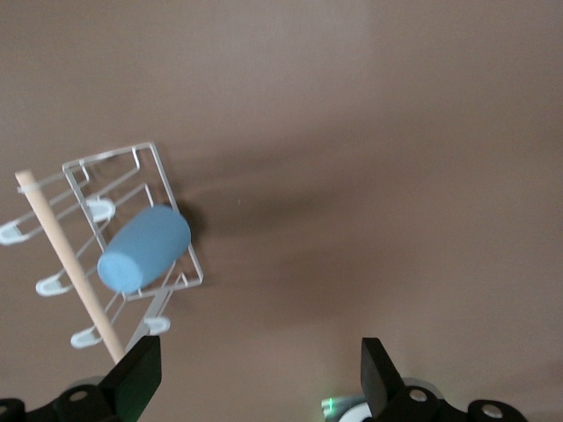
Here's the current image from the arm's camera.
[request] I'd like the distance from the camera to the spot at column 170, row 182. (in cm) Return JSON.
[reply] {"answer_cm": 49.3}
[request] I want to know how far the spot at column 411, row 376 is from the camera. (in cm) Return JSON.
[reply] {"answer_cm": 64.9}
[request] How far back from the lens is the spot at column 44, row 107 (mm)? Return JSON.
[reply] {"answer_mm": 449}
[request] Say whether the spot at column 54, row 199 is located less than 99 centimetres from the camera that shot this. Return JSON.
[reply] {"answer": true}
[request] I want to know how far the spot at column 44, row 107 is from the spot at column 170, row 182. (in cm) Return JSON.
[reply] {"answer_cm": 18.6}
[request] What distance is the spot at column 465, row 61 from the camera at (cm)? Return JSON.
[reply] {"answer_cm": 44.6}
